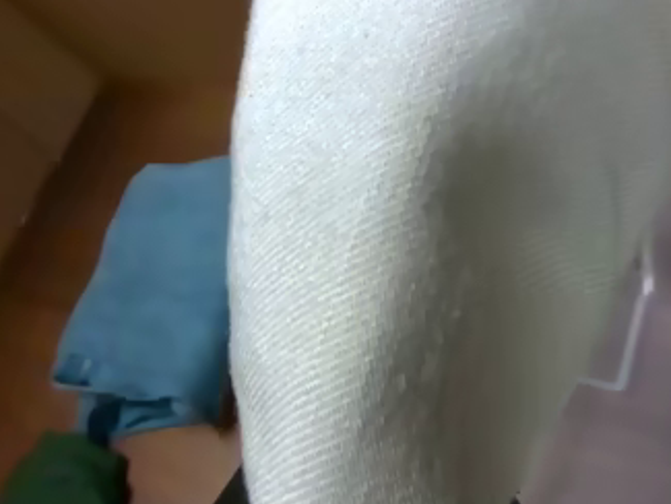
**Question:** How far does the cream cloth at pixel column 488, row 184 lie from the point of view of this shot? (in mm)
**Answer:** 64 mm

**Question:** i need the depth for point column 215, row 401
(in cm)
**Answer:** 50.5 cm

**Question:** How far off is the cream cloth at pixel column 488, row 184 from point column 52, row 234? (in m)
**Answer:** 0.740 m

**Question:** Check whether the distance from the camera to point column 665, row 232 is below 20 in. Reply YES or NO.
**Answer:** YES

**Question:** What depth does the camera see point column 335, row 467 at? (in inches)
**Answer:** 2.4 in

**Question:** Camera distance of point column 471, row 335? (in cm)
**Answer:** 6.6 cm

